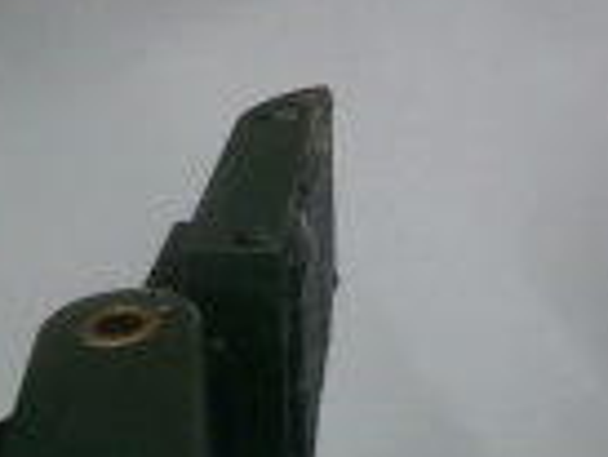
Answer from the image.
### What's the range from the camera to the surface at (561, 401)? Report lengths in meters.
0.192

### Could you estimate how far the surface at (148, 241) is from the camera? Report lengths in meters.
0.248

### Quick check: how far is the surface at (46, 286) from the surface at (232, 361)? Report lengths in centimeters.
18.2

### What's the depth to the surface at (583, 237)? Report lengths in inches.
8.2

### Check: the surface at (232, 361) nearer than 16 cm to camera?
Yes

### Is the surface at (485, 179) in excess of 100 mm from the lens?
Yes

